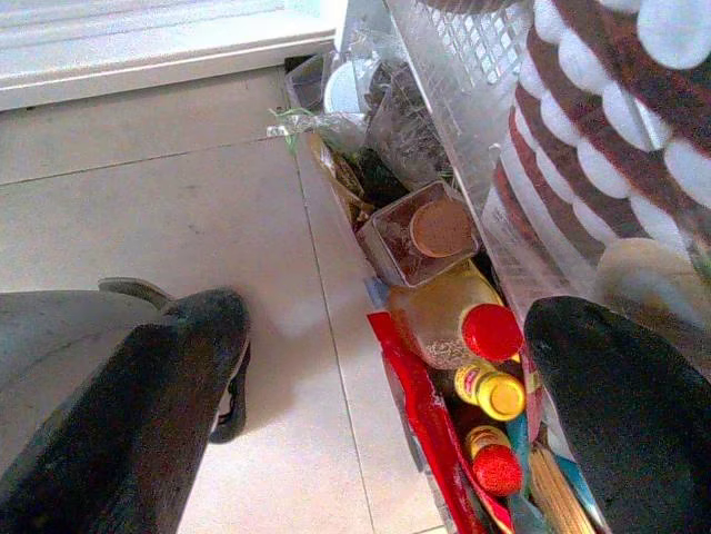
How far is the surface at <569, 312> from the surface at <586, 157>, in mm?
36

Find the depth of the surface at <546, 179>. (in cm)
11.7

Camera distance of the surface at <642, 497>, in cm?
6.9

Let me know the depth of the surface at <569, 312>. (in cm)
8.7

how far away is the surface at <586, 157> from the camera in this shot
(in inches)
3.9

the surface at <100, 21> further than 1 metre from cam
No

